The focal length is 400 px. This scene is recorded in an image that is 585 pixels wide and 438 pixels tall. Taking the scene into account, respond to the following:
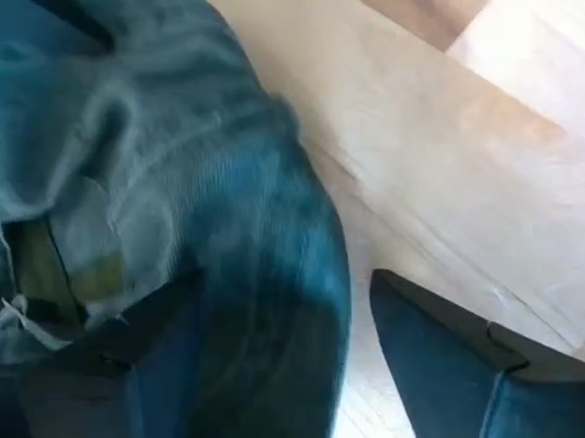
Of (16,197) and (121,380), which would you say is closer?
(121,380)

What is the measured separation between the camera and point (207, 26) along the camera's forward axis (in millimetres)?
121

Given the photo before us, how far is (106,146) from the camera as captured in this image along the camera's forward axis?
4.81 inches

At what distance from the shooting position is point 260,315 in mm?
115

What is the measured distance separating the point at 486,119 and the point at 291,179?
5.7 centimetres

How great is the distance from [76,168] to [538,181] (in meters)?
0.139

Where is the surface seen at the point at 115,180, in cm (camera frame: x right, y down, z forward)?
(-5.6, -1.2, 12.1)

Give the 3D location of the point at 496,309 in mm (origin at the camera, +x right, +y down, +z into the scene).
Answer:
(56, 25, 113)

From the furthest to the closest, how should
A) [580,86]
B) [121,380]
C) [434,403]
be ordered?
1. [580,86]
2. [434,403]
3. [121,380]

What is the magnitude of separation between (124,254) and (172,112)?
0.047 meters

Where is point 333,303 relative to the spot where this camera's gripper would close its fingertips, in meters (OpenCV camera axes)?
(0.010, 0.005, 0.007)

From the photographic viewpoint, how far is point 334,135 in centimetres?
13.2

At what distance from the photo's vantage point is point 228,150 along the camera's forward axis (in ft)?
0.364

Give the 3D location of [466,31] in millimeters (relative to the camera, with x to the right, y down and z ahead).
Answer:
(49, -54, 116)

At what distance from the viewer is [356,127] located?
129 millimetres

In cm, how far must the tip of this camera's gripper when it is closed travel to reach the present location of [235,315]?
2.0

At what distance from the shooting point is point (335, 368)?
119mm

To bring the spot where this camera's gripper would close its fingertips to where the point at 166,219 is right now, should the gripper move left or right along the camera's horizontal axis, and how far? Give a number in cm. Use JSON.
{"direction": "left", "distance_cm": 3.8}

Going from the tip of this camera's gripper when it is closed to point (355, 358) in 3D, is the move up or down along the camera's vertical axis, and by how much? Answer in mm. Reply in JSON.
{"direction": "down", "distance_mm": 25}

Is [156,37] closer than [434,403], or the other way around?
[434,403]

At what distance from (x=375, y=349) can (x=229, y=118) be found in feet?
0.275

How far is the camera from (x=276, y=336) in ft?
0.382

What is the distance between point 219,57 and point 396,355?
0.097m

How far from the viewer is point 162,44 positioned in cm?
12.0

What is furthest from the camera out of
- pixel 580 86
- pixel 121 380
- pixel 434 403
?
pixel 580 86

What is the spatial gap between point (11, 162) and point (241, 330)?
9.7 centimetres

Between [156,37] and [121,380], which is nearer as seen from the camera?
[121,380]
